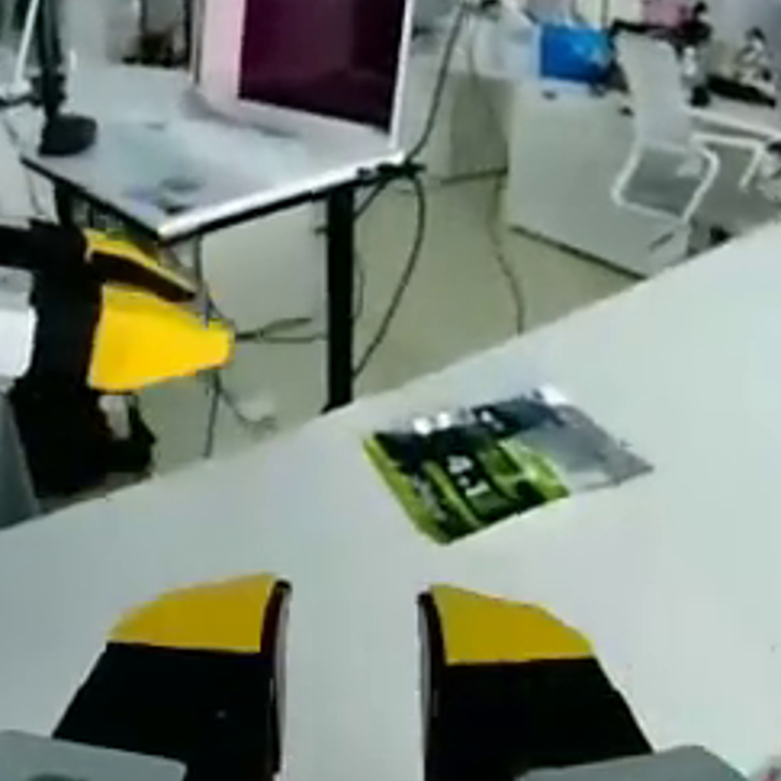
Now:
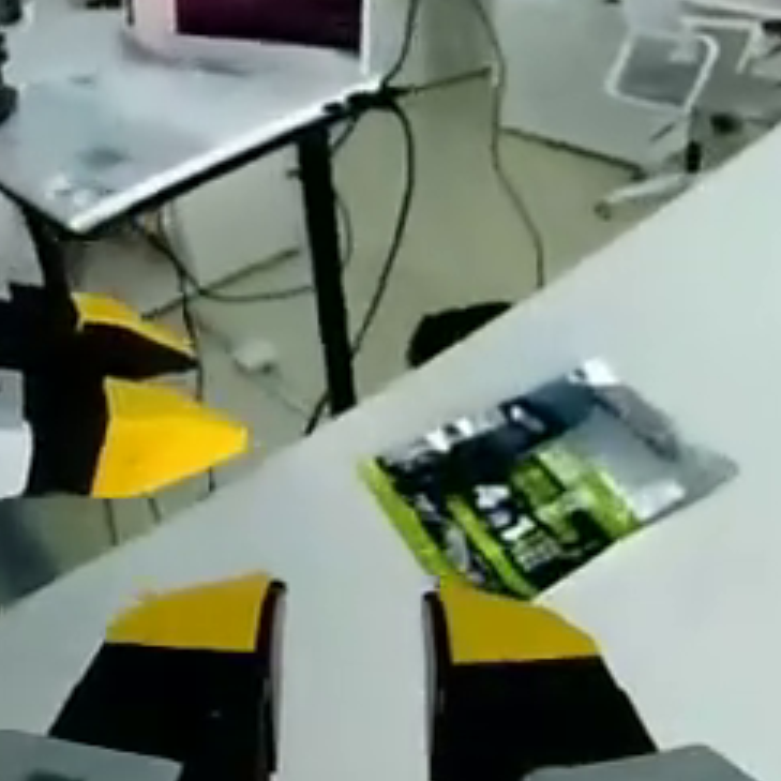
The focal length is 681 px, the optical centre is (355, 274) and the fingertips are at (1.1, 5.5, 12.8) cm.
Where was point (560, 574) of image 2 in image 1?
[501, 516]
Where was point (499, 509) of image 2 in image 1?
[464, 474]
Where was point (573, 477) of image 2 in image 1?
[524, 460]
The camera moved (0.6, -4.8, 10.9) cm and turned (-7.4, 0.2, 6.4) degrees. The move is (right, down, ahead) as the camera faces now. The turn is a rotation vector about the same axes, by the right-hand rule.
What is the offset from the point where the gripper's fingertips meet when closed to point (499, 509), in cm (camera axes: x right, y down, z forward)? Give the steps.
Match in image 1: (464, 474)
Lens distortion: large, but it mostly cancels out here
Without the rotation = (464, 474) rotated by (7.4, -0.2, -6.4) degrees = (475, 369)
Shift in y = 369 - 509 = -140 px
Pixels from centre = 369 - 274 = 95 px
Depth = (focal length * move down - pixels from centre * move ahead) / shift = (681 * (-4.8) - 95 * 10.9) / (-140) = (-3268.8 - 1035.5) / (-140) = -4304.3 / (-140) = 30.7 cm
Right of the camera: about 6.9 cm
Down from the camera: about 11.3 cm
Offset = (right, down, depth) - fingertips = (6.9, 11.3, 30.7) - (1.1, 5.5, 12.8) = (5.8, 5.8, 17.9) cm
Is that point where the fingertips would close? no
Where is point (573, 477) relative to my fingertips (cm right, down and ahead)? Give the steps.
Match in image 1: (524, 460)
Lens distortion: large, but it mostly cancels out here
Without the rotation = (524, 460) rotated by (7.4, -0.2, -6.4) degrees = (532, 349)
Shift in y = 349 - 477 = -128 px
Pixels from centre = 349 - 274 = 75 px
Depth = (focal length * move down - pixels from centre * move ahead) / shift = (681 * (-4.8) - 75 * 10.9) / (-128) = (-3268.8 - 817.5) / (-128) = -4086.3 / (-128) = 31.9 cm
Right of the camera: about 11.0 cm
Down from the camera: about 10.2 cm
Offset = (right, down, depth) - fingertips = (11.0, 10.2, 31.9) - (1.1, 5.5, 12.8) = (9.9, 4.7, 19.1) cm
Is that point where the fingertips would close? no
